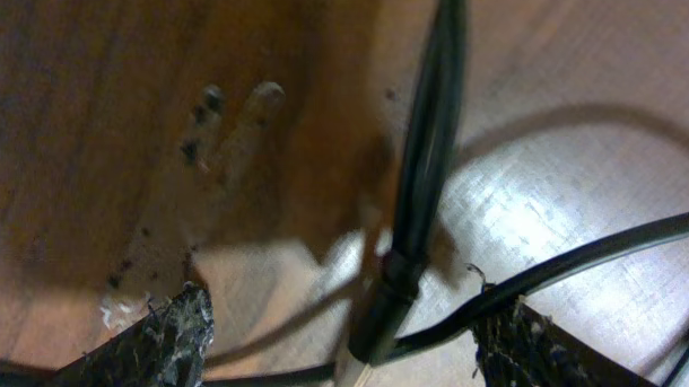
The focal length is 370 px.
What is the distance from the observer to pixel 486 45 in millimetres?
82

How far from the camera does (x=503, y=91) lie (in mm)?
87

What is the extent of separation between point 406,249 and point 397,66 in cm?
4.5

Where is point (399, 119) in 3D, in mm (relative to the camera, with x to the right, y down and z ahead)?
(13, -17, 86)

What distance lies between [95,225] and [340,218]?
6.1 centimetres

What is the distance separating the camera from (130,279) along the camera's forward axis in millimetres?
95

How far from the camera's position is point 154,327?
0.228 feet

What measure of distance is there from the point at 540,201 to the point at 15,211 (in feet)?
0.43

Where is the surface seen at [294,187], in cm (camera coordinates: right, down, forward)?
(-1.2, -0.1, 9.0)

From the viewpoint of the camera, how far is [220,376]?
0.11 meters

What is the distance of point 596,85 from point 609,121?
0.035 ft

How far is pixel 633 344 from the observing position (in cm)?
12.8

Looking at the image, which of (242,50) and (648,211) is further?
(648,211)

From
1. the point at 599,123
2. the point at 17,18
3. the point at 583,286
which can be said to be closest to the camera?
the point at 17,18

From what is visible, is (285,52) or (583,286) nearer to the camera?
(285,52)

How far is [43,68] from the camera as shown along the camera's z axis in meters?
0.07

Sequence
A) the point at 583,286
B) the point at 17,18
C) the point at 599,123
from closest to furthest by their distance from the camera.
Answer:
1. the point at 17,18
2. the point at 599,123
3. the point at 583,286

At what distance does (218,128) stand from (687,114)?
11.7cm

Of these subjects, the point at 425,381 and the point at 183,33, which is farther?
the point at 425,381

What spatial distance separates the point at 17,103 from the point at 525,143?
0.12 m

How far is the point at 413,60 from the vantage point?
0.267 ft

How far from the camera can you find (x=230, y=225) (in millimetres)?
93

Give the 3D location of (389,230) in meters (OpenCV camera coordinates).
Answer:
(0.012, 0.010, 0.099)
